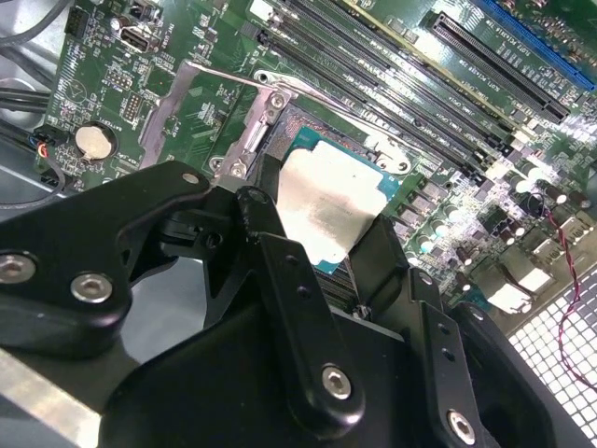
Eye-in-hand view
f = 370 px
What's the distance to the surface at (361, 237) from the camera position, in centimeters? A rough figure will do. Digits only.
15
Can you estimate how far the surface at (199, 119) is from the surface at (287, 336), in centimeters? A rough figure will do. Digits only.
17
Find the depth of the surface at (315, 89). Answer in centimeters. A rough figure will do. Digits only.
20
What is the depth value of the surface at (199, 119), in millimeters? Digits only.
208
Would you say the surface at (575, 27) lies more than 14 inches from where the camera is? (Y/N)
N
